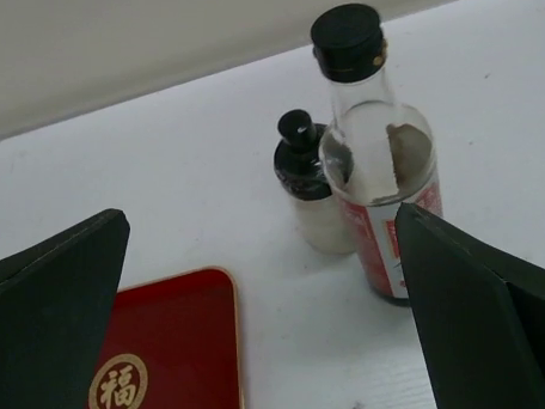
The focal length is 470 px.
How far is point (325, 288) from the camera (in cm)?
39.7
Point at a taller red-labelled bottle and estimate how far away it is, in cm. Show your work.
Pixel: (375, 151)
Opposite edges: (325, 172), (429, 130)
Size in pixels = sqrt((429 - 325)**2 + (172 - 130)**2) = 112 px
Real size ~ 6.0 cm
Distance = focal length * real size / size in pixels = 470 * 6.0 / 112 = 25.2 cm
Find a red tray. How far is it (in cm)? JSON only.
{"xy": [166, 382], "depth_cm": 38.7}
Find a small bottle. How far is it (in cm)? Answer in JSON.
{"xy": [299, 170], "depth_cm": 34.0}
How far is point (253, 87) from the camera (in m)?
0.592
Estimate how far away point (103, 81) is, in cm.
68.1
